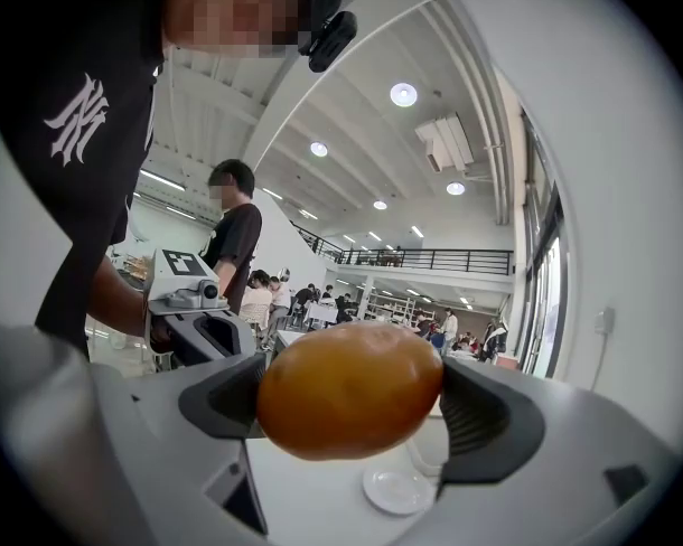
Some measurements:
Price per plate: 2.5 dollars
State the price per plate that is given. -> The price per plate is 2.5 dollars.
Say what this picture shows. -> A gripper holds an orange-brown oval item above a white surface with a white plate, while people stand and sit in a large, bright hall behind it.
How far from the camera would you say the spot at pixel (471, 232) is? Give it in m. Number only. -> 4.88
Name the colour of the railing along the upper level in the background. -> The railing is black.
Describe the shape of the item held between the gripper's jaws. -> It is a rounded oval, like an egg.
Where along the depth axis is the spot at pixel (407, 270), counting from the camera? Give it in m. Number only. -> 6.04
